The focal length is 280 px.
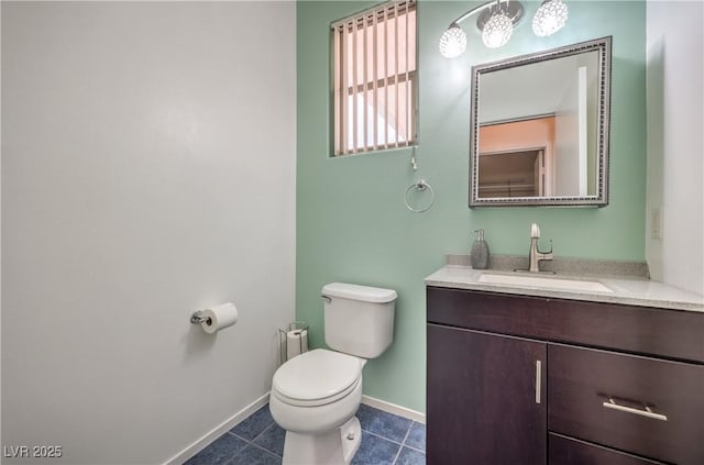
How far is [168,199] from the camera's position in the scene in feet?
4.03

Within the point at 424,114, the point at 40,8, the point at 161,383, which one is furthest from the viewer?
the point at 424,114

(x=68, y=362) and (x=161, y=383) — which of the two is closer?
(x=68, y=362)

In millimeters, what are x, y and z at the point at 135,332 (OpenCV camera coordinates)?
(-880, 408, 1121)

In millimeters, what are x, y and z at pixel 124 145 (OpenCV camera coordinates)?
(-888, -340, 1076)

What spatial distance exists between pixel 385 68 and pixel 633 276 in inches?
64.6

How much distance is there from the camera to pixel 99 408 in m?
1.02

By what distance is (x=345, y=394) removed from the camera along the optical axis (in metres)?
1.16

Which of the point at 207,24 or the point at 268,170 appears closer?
the point at 207,24

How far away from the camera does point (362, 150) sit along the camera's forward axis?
1.80 meters

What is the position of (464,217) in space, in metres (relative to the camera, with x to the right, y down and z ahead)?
(0.59, -0.08, 1.45)

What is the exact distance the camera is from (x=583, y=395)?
88cm

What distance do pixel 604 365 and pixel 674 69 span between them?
1.05 metres

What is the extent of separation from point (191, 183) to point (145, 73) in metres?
0.47

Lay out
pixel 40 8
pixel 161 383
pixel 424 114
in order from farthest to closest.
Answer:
pixel 424 114
pixel 161 383
pixel 40 8

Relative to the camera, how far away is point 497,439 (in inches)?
39.4

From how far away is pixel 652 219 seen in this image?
1101 millimetres

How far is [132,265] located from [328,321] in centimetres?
98

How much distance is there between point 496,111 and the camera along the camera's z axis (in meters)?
1.36

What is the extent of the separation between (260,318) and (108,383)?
2.44 feet

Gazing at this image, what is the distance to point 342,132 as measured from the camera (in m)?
1.88

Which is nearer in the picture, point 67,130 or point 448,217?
point 67,130

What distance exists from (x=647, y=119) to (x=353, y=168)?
1.35 metres
